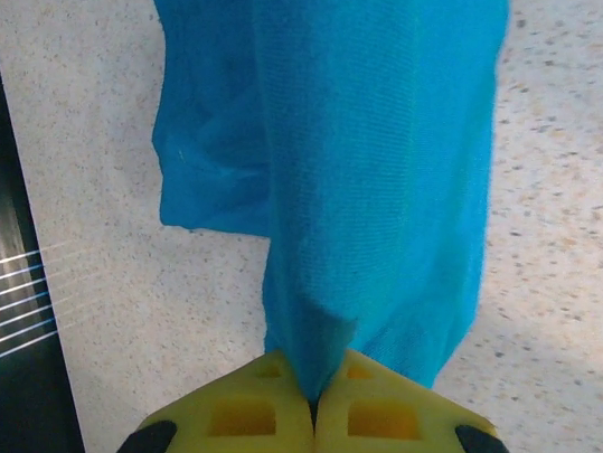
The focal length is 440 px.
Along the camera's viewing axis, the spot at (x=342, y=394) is 7 cm out.
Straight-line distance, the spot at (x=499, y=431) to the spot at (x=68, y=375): 52 cm.
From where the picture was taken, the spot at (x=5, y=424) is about 53 cm away.
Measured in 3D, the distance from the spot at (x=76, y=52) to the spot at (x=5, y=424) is 45 cm.
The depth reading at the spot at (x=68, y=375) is 56 cm.
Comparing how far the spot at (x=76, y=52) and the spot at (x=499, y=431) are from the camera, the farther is the spot at (x=76, y=52).
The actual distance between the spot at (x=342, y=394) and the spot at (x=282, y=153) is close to 4 cm.
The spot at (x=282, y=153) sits 7 cm from the camera.
